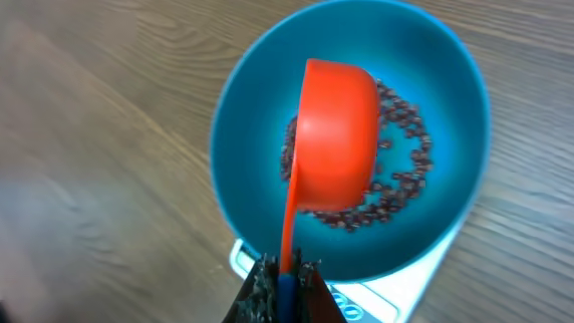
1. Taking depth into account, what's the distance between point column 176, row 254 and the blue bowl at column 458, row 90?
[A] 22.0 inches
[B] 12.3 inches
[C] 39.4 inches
B
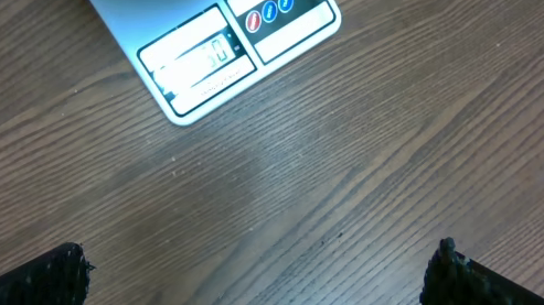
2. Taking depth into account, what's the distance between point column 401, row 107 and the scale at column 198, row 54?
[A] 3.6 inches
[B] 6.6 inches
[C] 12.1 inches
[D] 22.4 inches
B
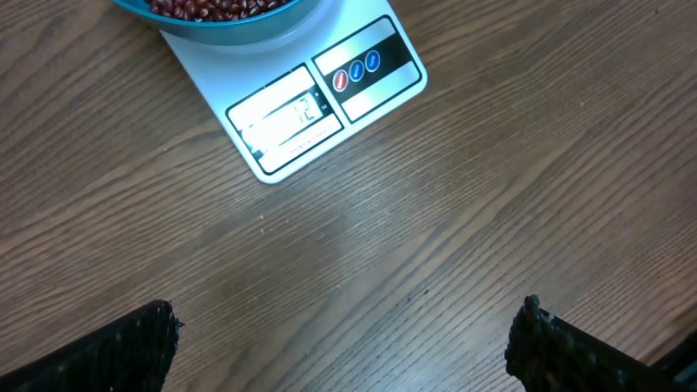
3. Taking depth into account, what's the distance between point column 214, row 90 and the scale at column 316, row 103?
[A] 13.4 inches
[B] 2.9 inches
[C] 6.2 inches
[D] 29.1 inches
B
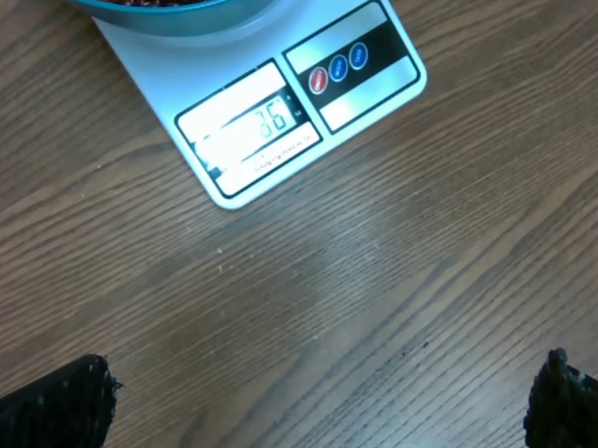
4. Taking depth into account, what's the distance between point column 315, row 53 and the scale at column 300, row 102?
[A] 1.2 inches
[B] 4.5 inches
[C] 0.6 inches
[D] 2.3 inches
A
